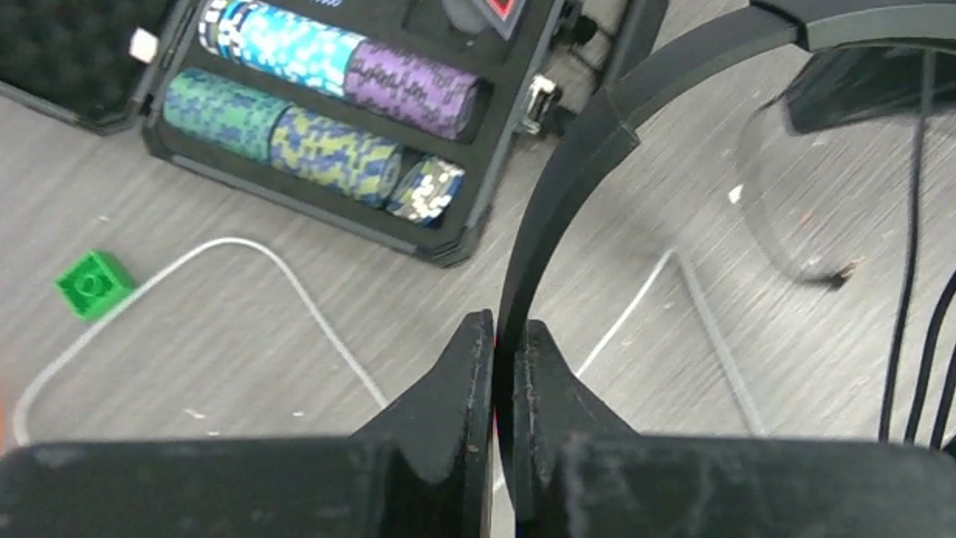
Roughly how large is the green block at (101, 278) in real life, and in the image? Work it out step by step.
True size ≈ 3.9 cm
Endpoints: (69, 304), (120, 264)
Apparent size = √((120 - 69)² + (304 - 264)²) = 65 px
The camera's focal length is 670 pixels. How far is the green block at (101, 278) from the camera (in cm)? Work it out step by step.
Depth = focal length · true size / apparent size = 670 · 3.9 / 65 = 40.2 cm
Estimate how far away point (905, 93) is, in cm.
21.1
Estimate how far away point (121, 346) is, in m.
0.430
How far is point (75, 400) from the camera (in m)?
0.427
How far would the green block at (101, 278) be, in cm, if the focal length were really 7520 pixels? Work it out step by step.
Depth = focal length · true size / apparent size = 7520 · 3.9 / 65 = 451.2 cm
